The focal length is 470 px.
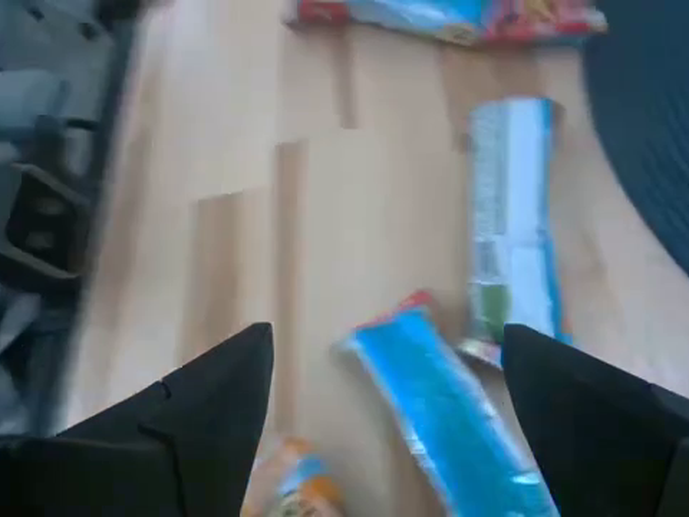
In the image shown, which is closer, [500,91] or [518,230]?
[518,230]

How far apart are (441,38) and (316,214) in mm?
114

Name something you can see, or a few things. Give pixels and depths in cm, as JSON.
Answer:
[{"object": "blue bar", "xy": [437, 399], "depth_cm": 15.3}]

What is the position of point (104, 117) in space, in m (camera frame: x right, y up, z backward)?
(-0.142, 0.084, -0.272)

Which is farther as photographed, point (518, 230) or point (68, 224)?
point (68, 224)

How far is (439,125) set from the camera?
0.720ft

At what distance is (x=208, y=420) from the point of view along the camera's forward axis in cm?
6.9

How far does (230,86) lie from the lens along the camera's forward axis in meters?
0.265

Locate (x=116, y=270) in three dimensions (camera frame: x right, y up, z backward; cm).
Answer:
(-11.1, -0.6, -22.5)

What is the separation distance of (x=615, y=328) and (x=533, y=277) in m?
0.036

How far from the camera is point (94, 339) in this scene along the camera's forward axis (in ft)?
0.690

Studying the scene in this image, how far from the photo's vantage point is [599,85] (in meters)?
0.208

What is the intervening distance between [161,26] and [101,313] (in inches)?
8.01

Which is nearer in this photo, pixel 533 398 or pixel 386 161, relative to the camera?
pixel 533 398

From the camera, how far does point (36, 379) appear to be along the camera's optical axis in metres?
0.202

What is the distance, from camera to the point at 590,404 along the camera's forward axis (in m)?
0.074

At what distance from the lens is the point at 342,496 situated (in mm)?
160

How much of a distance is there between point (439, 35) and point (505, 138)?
0.083m
